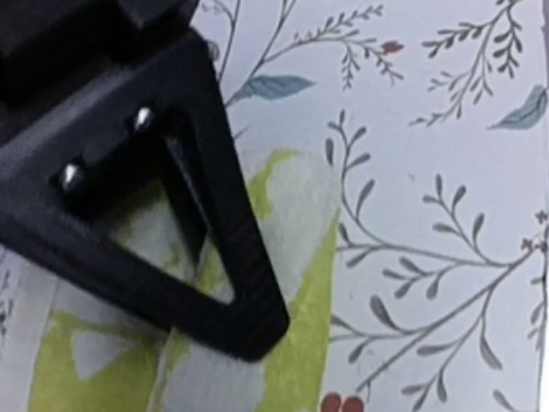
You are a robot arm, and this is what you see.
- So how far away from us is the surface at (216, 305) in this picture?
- The depth is 13.5 cm.
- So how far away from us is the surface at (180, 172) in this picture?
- The depth is 15.0 cm.
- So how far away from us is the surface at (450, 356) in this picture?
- The depth is 15.1 cm.
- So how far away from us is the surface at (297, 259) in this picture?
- The depth is 16.2 cm.
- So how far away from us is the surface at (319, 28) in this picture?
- The depth is 21.6 cm.
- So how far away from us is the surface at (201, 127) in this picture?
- The depth is 13.3 cm.
